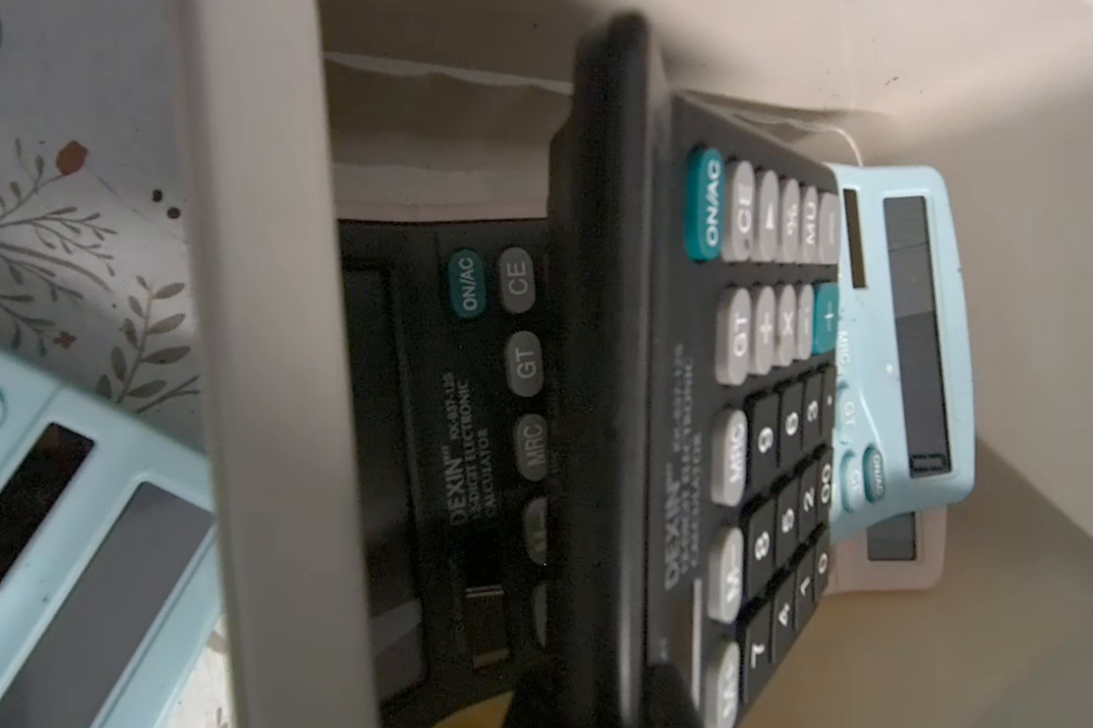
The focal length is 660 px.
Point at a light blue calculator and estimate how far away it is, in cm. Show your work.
Position in the image: (902, 348)
Edge pixels: (903, 515), (904, 167)
Size in pixels = √((904 − 903)² + (515 − 167)²) = 348 px
Physical size ≈ 11.6 cm
Depth = focal length × physical size ÷ size in pixels = 660 × 11.6 ÷ 348 = 22.0 cm
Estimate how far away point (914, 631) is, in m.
0.222
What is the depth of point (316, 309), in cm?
6.8
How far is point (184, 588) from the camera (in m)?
0.155
